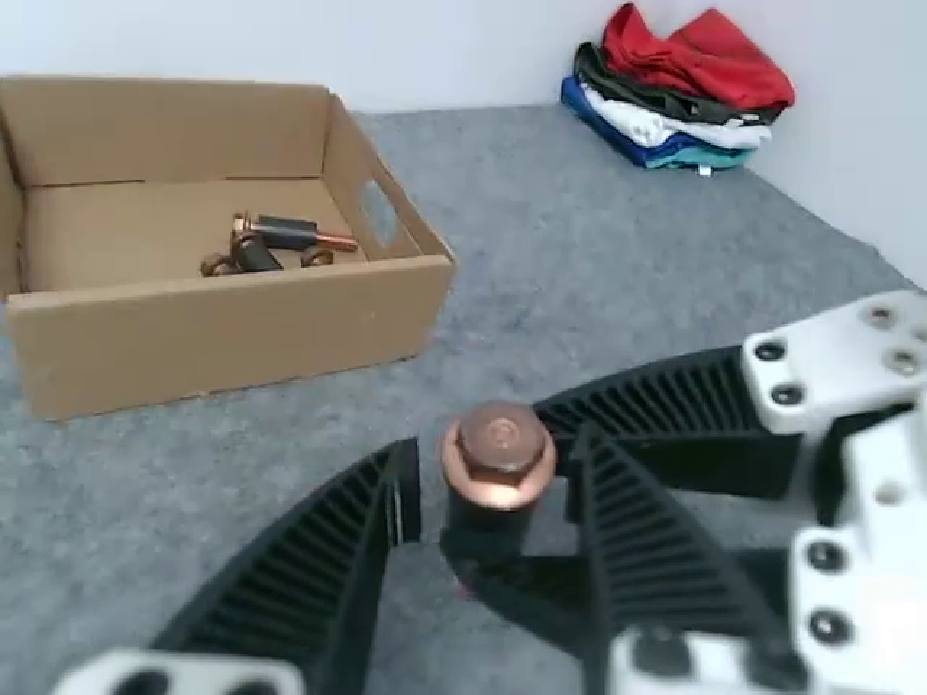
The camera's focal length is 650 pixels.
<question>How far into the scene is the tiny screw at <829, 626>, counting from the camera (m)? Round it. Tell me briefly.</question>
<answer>Roughly 0.09 metres from the viewpoint.</answer>
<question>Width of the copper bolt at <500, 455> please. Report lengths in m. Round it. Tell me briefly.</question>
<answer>Somewhere near 0.02 metres.</answer>
